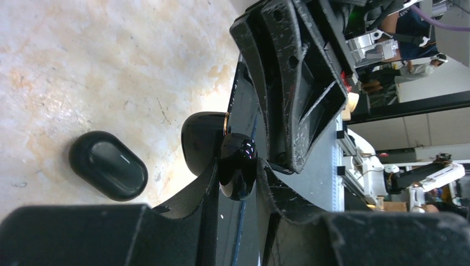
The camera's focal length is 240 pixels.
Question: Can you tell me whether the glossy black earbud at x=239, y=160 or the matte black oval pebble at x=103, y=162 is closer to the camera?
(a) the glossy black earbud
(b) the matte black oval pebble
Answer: (a) the glossy black earbud

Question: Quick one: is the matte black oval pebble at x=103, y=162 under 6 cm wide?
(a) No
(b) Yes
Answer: (b) Yes

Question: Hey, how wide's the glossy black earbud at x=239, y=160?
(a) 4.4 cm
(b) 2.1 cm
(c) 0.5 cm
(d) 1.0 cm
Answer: (b) 2.1 cm

